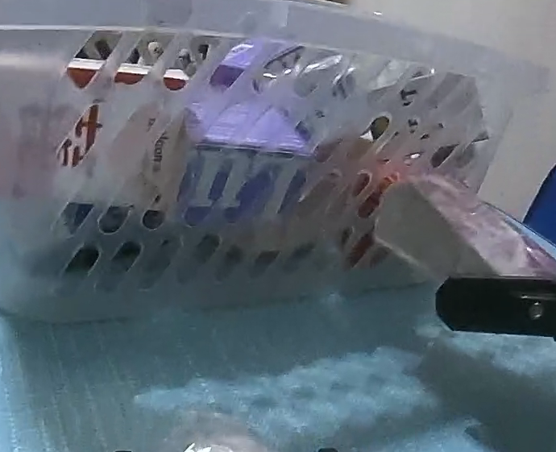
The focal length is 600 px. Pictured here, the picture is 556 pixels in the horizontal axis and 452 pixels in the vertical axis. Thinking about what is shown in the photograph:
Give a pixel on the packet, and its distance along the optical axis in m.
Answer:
[456, 230], 0.205 m

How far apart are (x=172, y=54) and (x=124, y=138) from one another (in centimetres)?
3.3

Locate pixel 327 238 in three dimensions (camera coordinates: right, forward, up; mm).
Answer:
(22, 267, -6)

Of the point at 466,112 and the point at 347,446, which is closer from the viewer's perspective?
the point at 347,446

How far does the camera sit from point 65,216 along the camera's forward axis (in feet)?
0.67

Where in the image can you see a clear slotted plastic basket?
(222, 24)

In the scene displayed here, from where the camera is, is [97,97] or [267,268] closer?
[97,97]

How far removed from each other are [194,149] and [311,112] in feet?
0.16

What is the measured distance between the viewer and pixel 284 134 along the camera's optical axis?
22.9 centimetres

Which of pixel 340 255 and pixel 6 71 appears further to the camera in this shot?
pixel 340 255

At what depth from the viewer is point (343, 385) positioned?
0.22m

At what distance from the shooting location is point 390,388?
0.22 metres

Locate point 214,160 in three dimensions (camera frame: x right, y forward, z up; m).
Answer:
(-0.023, 0.222, 0.024)

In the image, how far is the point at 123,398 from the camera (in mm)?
195

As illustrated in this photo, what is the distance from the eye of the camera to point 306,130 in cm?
23.3

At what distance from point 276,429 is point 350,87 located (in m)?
0.13

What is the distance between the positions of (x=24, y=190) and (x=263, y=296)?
0.12 metres

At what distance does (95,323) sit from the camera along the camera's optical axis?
0.766ft

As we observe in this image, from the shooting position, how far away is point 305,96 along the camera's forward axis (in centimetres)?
22.4
